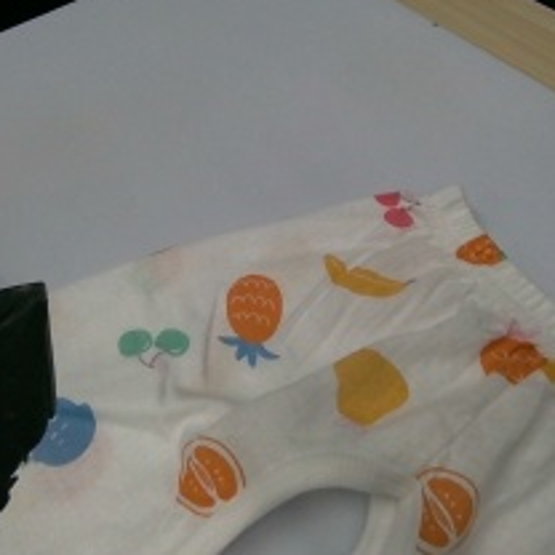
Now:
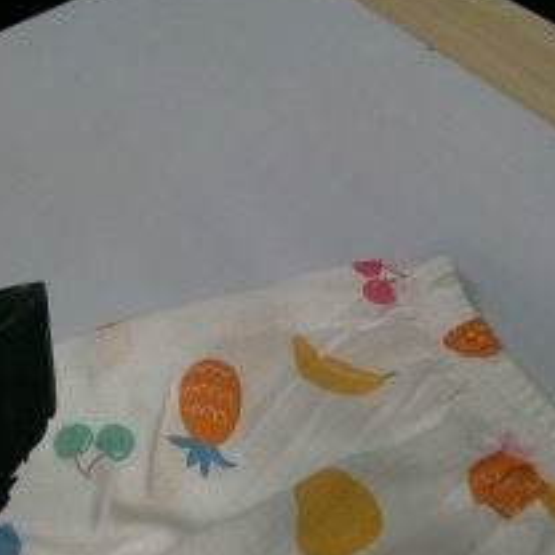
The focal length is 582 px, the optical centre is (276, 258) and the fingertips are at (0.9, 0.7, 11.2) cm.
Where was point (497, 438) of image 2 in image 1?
[504, 325]
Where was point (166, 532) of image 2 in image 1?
[223, 404]
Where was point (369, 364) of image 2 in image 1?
[392, 273]
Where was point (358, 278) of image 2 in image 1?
[380, 208]
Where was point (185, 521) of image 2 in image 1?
[238, 399]
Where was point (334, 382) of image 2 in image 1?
[363, 288]
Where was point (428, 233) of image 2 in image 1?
[439, 172]
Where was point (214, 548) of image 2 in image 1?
[268, 409]
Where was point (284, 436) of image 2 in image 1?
[321, 330]
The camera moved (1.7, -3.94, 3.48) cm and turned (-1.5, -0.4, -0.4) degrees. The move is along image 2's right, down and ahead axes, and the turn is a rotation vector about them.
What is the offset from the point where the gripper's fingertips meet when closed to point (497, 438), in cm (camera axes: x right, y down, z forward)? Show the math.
Match in image 1: (504, 325)
Lens distortion: small
Corrected for the turn = (504, 325) rotated by (1.5, 0.4, 0.4) degrees = (508, 311)
Parallax in y = 311 - 438 = -127 px
Pixels from centre = 311 - 258 = 53 px
Depth = (focal length · move down - pixels from centre · move ahead) / parallax = (582 · (-3.94) - 53 · 3.48) / (-127) = (-2293.08 - 184.44) / (-127) = -2477.52 / (-127) = 19.5 cm
Right of the camera = (x - centre x) · depth / focal length = (497 - 276) · 19.5 / 582 = 7.4 cm
Down from the camera = (y - centre y) · depth / focal length = (438 - 258) · 19.5 / 582 = 6.0 cm
From the fingertips = (right, down, depth) - fingertips = (7.4, 6.0, 19.5) - (0.9, 0.7, 11.2) = (6.5, 5.3, 8.3) cm
Between the fingers? no
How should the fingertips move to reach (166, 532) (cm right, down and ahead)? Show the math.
Match in image 1: (223, 404)
Lens distortion: small
Corrected for the turn = (223, 404) rotated by (1.5, 0.4, 0.4) degrees = (226, 387)
Parallax in y = 387 - 532 = -145 px
Pixels from centre = 387 - 258 = 129 px
Depth = (focal length · move down - pixels from centre · move ahead) / parallax = (582 · (-3.94) - 129 · 3.48) / (-145) = (-2293.08 - 448.92) / (-145) = -2742 / (-145) = 18.9 cm
Right of the camera = (x - centre x) · depth / focal length = (166 - 276) · 18.9 / 582 = -3.6 cm
Down from the camera = (y - centre y) · depth / focal length = (532 - 258) · 18.9 / 582 = 8.9 cm
From the fingertips = (right, down, depth) - fingertips = (-3.6, 8.9, 18.9) - (0.9, 0.7, 11.2) = (-4.5, 8.2, 7.7) cm
Between the fingers? no
